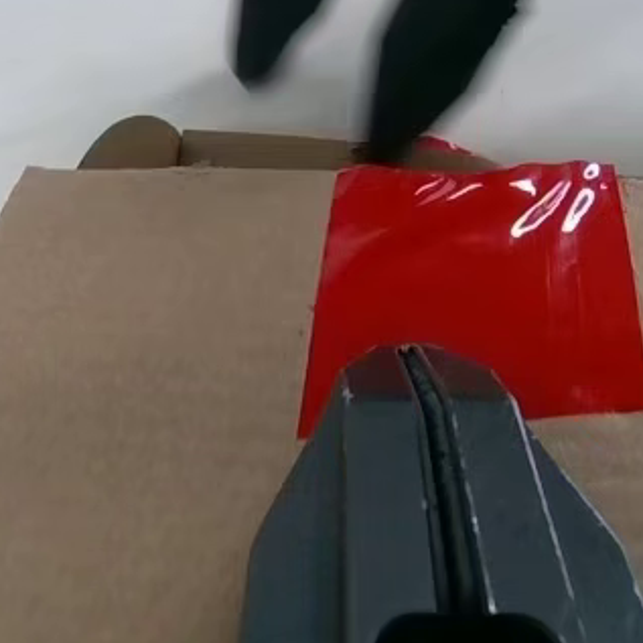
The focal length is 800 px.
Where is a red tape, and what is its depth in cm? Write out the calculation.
Pixel: (479, 291)
Opposite edges: (315, 304), (636, 278)
Span in the image = √((636 - 315)² + (304 - 278)²) = 322 px
Actual span ≈ 4.6 cm
Depth = focal length · actual span / span in the image = 800 · 4.6 / 322 = 11.4 cm
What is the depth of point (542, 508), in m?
0.07
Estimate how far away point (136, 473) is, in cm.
10.3
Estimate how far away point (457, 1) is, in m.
0.16
